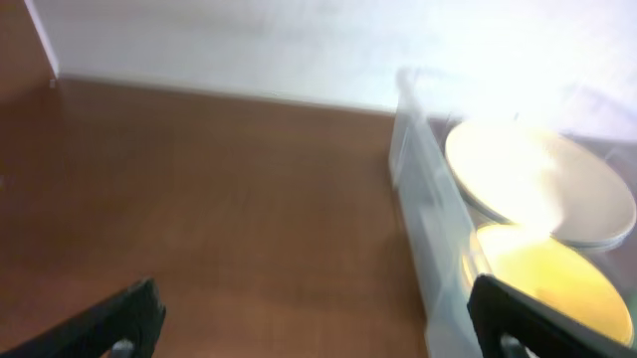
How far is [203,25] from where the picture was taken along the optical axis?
1.836 ft

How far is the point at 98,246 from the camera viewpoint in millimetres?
331

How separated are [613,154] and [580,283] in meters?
0.22

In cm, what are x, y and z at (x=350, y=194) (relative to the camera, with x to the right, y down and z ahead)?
(4.1, 1.9, 43.0)

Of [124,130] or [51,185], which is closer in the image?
[51,185]

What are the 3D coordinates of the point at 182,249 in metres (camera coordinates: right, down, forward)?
(-0.144, 0.072, 0.338)

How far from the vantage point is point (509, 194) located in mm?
419

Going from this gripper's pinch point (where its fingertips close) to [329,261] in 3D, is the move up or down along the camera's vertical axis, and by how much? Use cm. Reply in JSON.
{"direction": "down", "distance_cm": 5.2}

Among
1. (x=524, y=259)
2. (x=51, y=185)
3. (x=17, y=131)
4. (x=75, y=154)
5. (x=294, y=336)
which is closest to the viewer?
(x=294, y=336)

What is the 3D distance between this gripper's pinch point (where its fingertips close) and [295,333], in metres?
0.21

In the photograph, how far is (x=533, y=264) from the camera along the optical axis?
303 mm

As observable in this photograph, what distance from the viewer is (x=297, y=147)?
50.6 centimetres

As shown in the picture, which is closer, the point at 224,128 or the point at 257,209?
the point at 257,209

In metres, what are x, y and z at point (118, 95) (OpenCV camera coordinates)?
(-0.366, -0.153, 0.582)

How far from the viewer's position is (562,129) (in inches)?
18.48

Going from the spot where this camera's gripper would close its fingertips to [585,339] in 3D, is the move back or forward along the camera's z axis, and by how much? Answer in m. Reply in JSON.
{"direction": "back", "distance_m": 0.036}

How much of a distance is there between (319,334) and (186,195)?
0.23m

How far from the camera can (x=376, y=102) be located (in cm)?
62.7

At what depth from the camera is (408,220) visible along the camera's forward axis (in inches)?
15.44

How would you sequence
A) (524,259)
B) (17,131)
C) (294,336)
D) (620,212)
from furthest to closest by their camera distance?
(17,131) → (620,212) → (524,259) → (294,336)

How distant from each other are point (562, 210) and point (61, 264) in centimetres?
55.8

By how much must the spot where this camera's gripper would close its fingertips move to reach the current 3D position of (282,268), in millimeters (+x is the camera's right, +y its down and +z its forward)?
(-38, 56, 235)

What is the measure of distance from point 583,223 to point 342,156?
0.31 meters

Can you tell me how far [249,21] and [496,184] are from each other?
0.47m

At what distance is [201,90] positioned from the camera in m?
0.63

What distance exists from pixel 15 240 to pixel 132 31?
41.1 cm

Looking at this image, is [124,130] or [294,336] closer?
[294,336]
